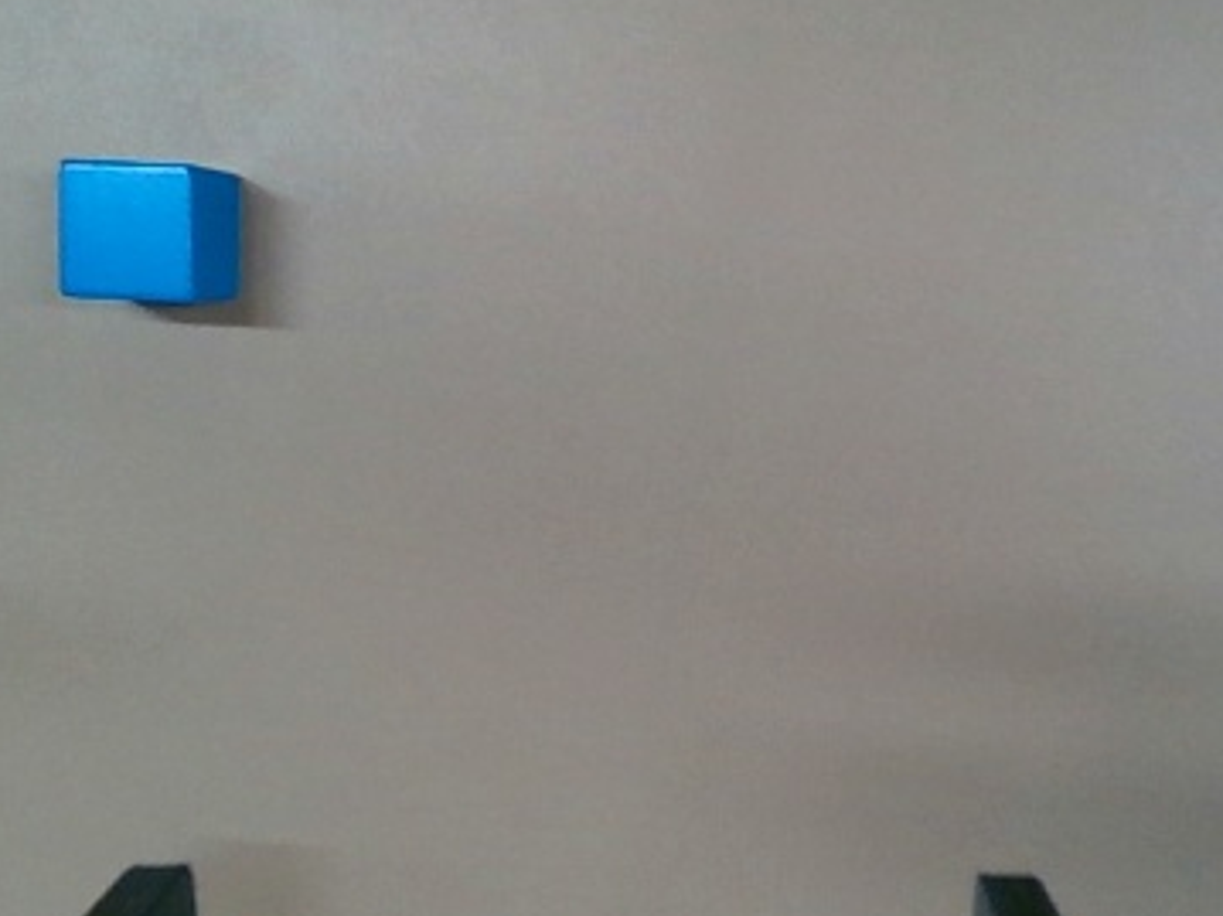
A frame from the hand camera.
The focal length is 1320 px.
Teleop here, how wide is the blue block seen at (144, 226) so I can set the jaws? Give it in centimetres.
Just about 6.4 cm.
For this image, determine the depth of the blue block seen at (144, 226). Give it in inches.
I'd say 18.9 in.
